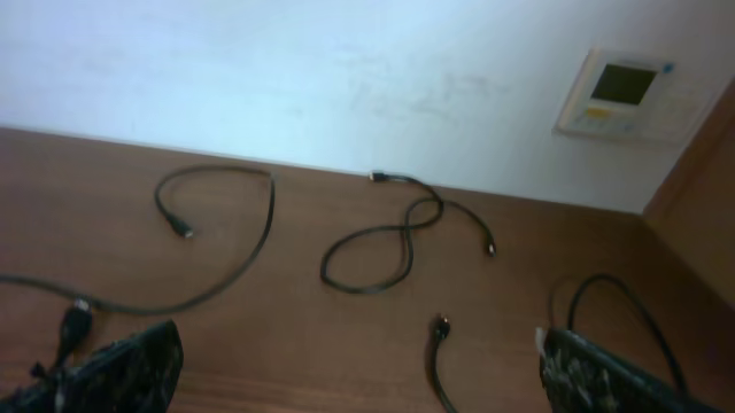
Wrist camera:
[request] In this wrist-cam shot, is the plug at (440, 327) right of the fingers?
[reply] yes
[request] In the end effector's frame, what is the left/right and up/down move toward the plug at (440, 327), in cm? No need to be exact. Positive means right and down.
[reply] [8, 21]
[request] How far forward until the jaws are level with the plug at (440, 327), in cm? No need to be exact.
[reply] 24
